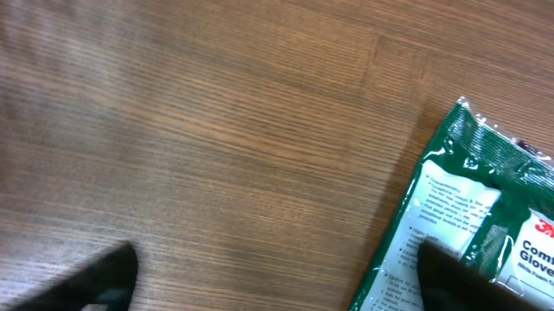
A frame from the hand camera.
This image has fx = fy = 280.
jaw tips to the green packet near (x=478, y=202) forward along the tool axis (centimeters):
7.8
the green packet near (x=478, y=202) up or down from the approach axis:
down
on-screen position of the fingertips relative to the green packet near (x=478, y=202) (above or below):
below
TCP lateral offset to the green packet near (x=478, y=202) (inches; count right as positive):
5.1
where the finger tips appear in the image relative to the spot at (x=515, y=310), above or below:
above
